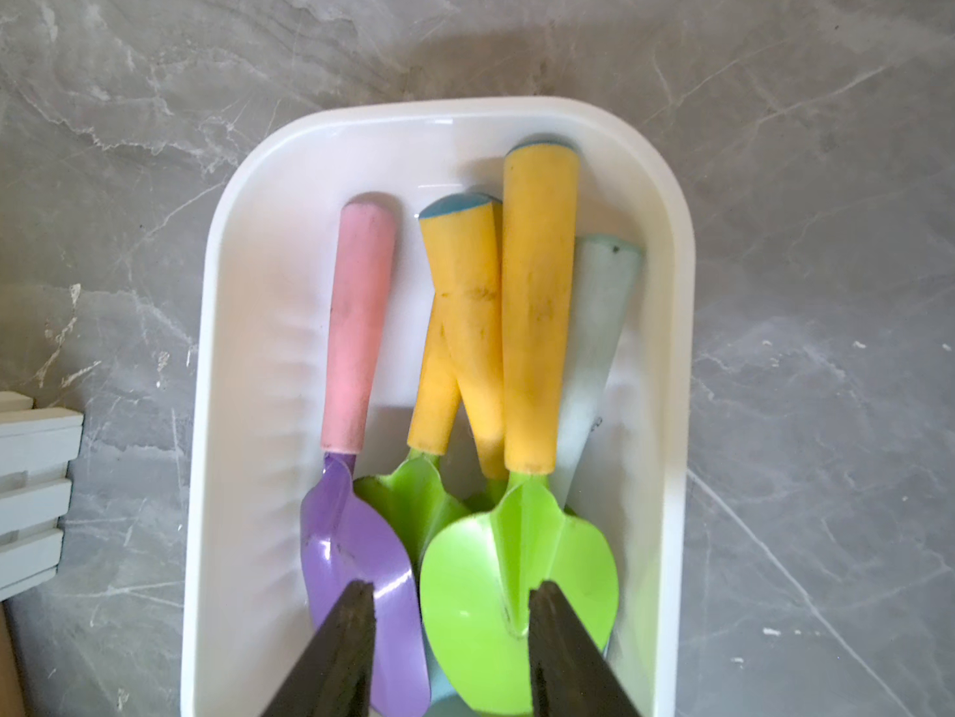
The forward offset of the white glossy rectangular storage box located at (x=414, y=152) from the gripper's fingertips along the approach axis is twelve centimetres.
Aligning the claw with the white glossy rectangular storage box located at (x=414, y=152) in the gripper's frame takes one centimetre left and eight centimetres up.
